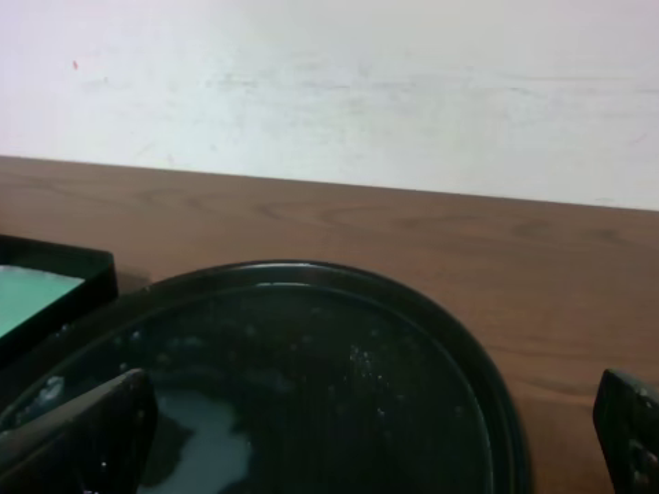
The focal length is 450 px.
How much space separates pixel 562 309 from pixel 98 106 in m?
0.756

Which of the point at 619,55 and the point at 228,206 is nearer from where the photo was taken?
the point at 619,55

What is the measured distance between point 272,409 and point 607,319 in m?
0.278

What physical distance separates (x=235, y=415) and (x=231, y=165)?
0.483 meters

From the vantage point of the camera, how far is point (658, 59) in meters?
0.442

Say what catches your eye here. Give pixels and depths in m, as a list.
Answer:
- white wall (372, 83): 0.571 m

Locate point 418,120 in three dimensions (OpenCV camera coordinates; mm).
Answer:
(116, -165, 569)

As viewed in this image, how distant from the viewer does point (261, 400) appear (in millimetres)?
309

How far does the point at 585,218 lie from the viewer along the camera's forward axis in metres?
0.502

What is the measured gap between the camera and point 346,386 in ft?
1.022

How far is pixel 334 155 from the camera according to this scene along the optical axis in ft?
2.088

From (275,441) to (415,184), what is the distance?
0.418 metres

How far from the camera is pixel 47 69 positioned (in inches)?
30.20

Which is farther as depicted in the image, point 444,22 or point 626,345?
point 444,22

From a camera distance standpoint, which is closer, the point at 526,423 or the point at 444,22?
the point at 526,423

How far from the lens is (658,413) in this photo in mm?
71

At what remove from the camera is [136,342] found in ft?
1.225

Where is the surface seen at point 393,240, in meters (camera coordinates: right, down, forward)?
(0.073, -0.007, 0.495)
